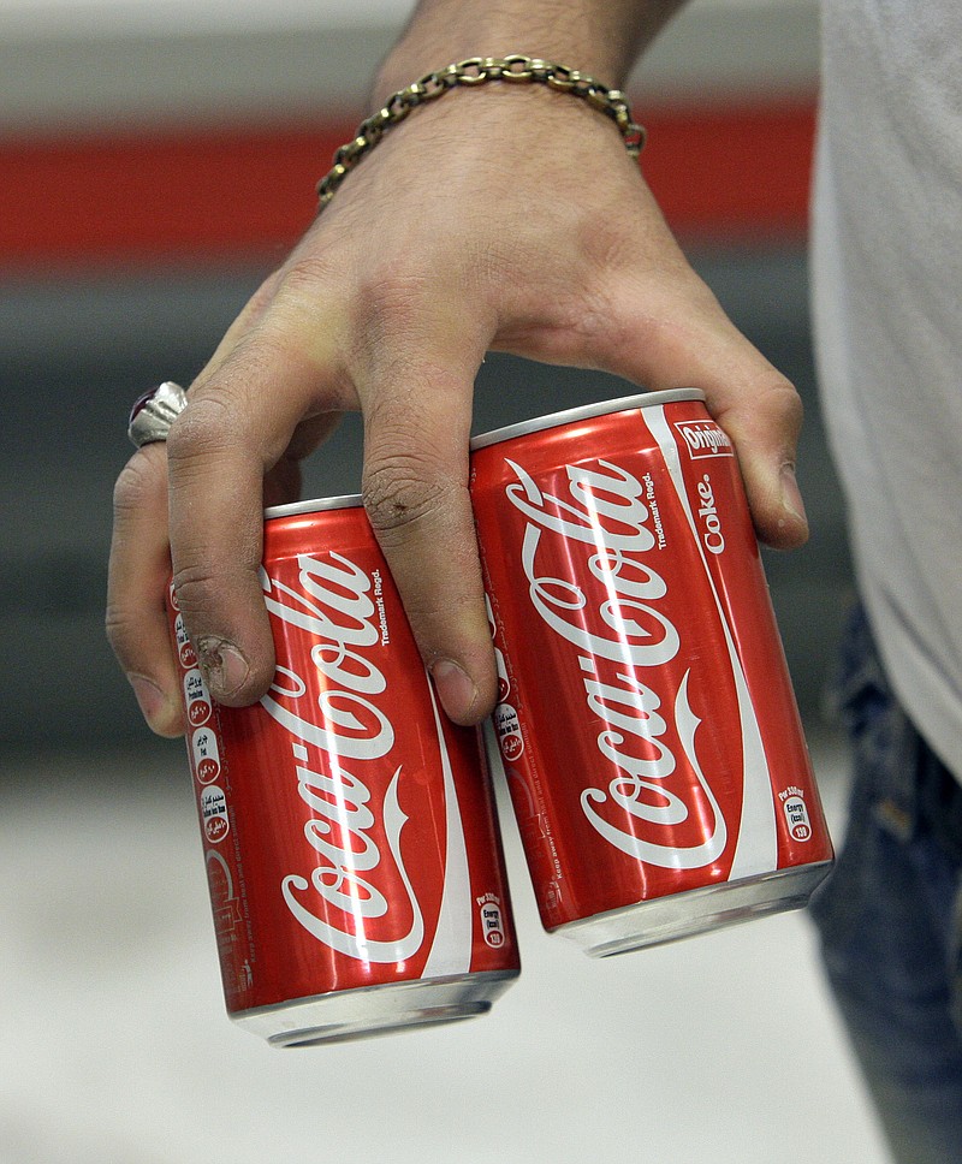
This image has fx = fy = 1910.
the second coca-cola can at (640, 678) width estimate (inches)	2.4
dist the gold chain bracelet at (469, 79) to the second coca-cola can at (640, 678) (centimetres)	14.8
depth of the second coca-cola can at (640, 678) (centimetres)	40.3
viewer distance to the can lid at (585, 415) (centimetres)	41.6
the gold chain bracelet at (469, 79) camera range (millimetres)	445
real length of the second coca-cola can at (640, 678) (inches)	4.5
